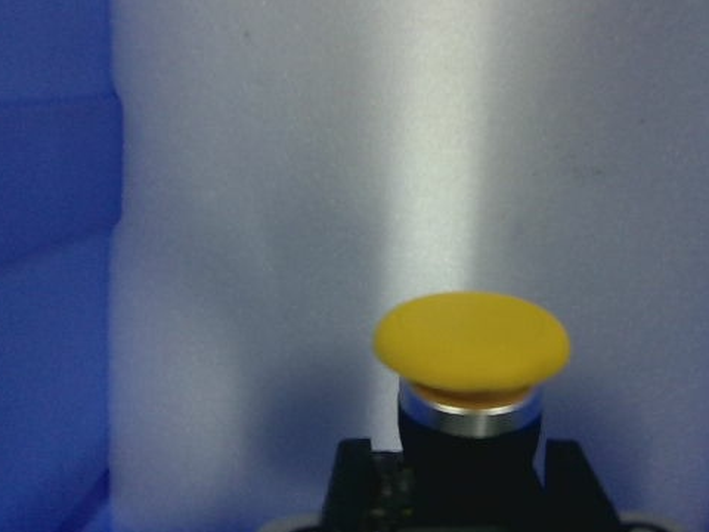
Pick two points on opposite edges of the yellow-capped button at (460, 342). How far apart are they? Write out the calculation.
Real span ~ 4.1 cm
Opposite edges: (374, 342), (567, 342)
Span in pixels = 567 - 374 = 193 px
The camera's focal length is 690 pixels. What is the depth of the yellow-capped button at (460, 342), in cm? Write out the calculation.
Distance = focal length * real span / span in pixels = 690 * 4.1 / 193 = 14.7 cm
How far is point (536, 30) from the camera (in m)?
0.172
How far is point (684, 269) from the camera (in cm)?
18.3
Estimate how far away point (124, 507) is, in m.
0.198
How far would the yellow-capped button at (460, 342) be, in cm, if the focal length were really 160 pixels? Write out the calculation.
Distance = focal length * real span / span in pixels = 160 * 4.1 / 193 = 3.4 cm
